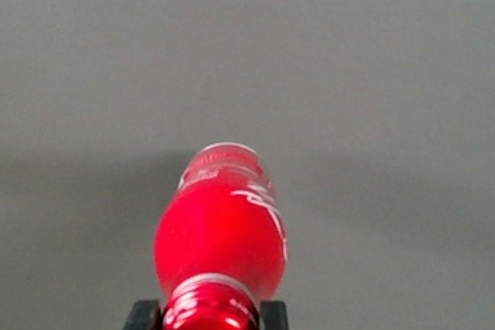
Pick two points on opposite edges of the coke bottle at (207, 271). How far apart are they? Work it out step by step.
Actual size ≈ 4.2 cm
Endpoints: (156, 271), (284, 271)
Apparent size = 284 − 156 = 128 px
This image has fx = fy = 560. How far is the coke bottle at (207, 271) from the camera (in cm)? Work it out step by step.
Depth = focal length × actual size ÷ apparent size = 560 × 4.2 ÷ 128 = 18.4 cm
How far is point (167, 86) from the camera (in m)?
0.416
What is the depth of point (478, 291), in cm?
45.1
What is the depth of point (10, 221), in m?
0.443
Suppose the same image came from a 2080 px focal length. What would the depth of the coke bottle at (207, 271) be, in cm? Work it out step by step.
Depth = focal length × actual size ÷ apparent size = 2080 × 4.2 ÷ 128 = 68.2 cm
